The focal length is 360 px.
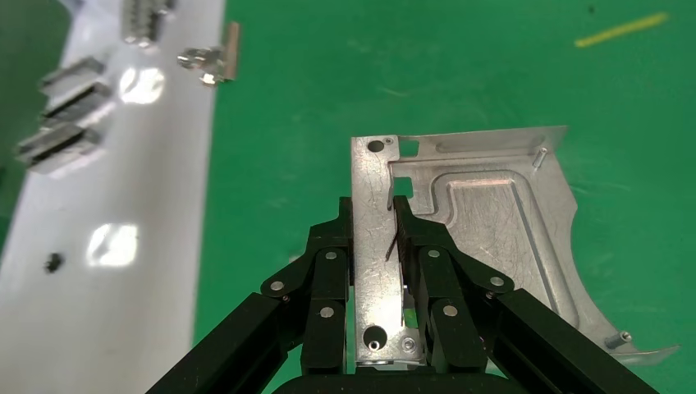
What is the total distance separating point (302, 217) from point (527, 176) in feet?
0.505

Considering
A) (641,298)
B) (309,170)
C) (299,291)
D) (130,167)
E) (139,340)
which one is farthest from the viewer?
(130,167)

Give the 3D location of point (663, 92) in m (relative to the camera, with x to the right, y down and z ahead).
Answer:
(0.195, -0.068, 0.219)

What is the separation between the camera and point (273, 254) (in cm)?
26.6

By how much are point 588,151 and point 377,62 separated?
0.168 metres

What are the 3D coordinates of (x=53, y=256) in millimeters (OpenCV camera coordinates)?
(-436, 82, 523)

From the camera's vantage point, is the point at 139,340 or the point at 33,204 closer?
the point at 139,340

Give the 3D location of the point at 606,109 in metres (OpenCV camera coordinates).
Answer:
(0.165, -0.059, 0.226)

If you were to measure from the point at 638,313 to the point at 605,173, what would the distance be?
0.081 m

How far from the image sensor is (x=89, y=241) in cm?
51.2

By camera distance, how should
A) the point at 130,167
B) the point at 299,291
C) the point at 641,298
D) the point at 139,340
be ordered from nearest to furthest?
the point at 299,291 < the point at 641,298 < the point at 139,340 < the point at 130,167

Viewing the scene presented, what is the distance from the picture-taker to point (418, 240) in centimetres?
12.8

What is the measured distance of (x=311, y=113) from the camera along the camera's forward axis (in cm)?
29.9

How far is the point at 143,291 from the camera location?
45.0 centimetres

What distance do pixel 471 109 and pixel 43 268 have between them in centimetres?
62.9

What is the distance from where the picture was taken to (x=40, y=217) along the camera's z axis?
56.8 centimetres

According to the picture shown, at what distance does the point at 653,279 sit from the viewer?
0.190m

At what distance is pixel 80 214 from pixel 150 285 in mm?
201

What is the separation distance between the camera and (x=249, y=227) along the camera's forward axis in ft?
0.923

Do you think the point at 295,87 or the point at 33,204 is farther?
the point at 33,204

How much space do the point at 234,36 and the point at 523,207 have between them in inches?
12.86

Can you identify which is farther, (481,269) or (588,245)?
(588,245)

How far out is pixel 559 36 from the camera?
0.252 meters
